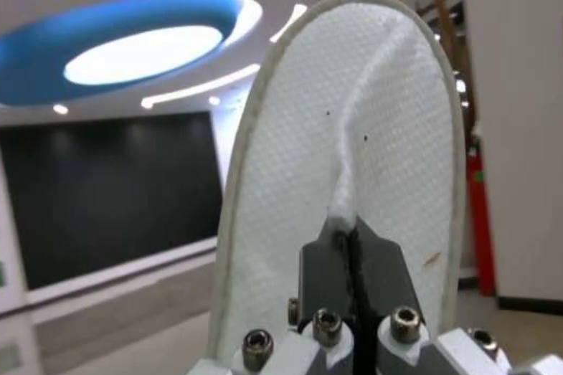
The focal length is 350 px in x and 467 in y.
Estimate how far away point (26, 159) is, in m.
5.887
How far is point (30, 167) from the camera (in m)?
5.918
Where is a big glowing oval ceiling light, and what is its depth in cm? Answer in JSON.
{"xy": [142, 52], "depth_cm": 500.4}
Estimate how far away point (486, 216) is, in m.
1.726
